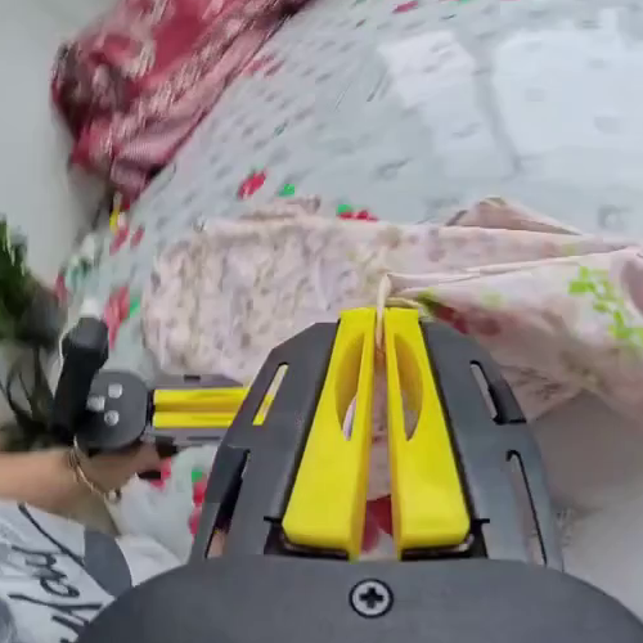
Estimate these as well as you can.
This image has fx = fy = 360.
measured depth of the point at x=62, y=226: 126.1cm
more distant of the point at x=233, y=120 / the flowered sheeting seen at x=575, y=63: the point at x=233, y=120
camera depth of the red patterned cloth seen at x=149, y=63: 97.3cm
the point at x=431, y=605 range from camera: 4.1cm
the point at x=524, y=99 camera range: 37.1cm
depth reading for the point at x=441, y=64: 49.9cm
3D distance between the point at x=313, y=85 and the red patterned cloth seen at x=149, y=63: 71.1cm
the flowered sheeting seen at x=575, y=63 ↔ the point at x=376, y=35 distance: 52.4cm
